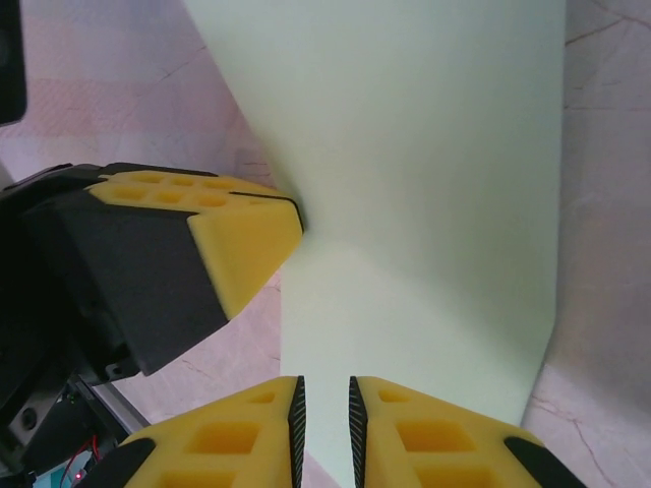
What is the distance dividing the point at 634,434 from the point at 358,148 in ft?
0.317

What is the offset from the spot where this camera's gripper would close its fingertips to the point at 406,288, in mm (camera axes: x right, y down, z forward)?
(24, -22, 27)

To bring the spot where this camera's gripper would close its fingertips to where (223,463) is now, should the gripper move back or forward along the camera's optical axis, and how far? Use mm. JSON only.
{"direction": "back", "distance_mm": 36}

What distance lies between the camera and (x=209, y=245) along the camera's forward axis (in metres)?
0.112

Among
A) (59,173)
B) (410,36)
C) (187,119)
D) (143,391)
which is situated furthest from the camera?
(143,391)

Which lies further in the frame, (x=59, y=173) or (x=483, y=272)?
(x=59, y=173)

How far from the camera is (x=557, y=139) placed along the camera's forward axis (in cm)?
8.4

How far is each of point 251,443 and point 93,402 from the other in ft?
1.486

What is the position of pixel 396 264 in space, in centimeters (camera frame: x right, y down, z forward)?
(2.3, 0.6, 12.0)

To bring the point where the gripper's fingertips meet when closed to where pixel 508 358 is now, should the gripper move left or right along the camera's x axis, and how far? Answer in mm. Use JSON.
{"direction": "right", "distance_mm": 47}

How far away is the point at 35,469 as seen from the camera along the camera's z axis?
397mm

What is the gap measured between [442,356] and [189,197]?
9.0 cm

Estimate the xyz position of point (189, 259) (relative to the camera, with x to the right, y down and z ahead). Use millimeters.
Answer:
(-37, 4, 113)

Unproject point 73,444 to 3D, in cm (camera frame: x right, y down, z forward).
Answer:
(-26.4, 21.3, 42.3)

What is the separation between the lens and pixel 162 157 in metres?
0.204

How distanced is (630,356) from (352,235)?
76 mm

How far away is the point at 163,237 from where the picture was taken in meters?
0.110

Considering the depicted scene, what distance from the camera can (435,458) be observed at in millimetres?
58

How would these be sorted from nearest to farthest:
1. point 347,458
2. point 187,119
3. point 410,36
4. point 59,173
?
point 410,36
point 59,173
point 347,458
point 187,119

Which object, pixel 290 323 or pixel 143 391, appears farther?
pixel 143 391

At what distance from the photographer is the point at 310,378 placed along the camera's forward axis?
163mm

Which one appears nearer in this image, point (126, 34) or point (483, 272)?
point (483, 272)

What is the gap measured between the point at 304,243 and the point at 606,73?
0.322 ft

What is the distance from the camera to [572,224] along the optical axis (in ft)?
0.281

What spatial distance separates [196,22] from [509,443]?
17.3cm

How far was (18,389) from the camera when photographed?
0.112 m

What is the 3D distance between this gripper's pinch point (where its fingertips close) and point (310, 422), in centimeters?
8.8
